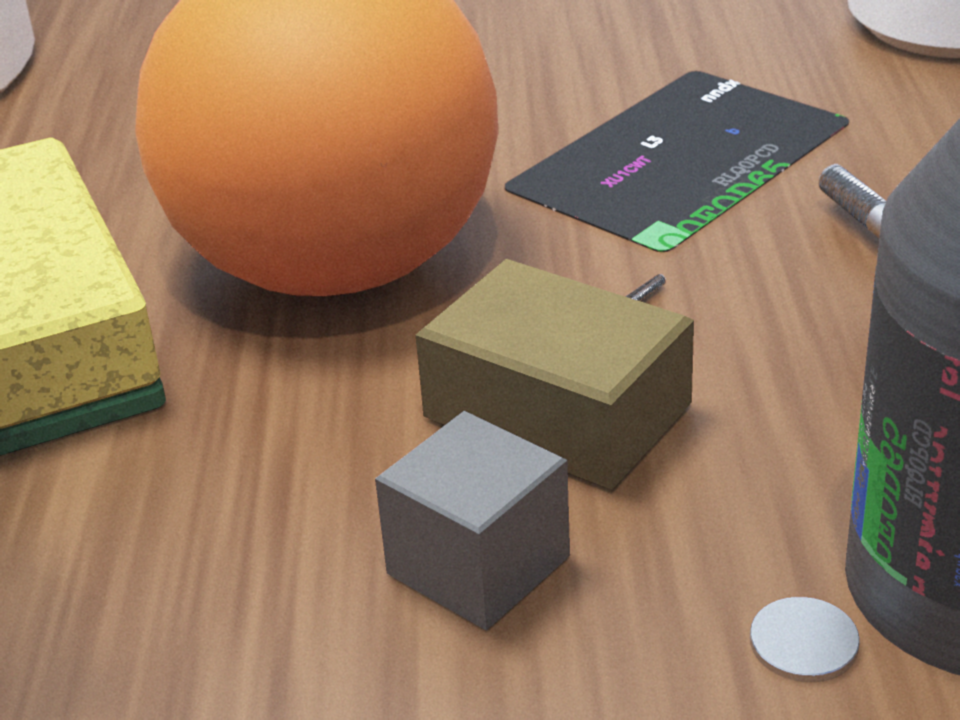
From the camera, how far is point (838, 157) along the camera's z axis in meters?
0.424

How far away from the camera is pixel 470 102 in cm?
35.2

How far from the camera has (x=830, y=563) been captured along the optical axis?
30.0cm

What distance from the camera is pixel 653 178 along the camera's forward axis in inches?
16.49

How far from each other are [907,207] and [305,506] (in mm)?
136

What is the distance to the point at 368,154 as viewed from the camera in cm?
33.7

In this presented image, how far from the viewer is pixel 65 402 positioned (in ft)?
1.112

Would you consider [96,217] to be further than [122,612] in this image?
Yes

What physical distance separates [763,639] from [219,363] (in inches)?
5.69

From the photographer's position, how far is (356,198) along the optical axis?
13.38 inches

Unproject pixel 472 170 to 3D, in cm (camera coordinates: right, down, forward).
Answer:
(-0.2, -4.2, 35.7)

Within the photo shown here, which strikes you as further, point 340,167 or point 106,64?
point 106,64

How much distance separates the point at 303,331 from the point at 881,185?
15.4cm

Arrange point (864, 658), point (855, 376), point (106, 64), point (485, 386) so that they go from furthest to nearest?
point (106, 64), point (855, 376), point (485, 386), point (864, 658)

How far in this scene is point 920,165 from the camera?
252 mm

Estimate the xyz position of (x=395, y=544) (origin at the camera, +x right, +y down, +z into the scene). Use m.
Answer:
(-0.016, 0.034, 0.296)

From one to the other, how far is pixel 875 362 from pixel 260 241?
14.3 centimetres
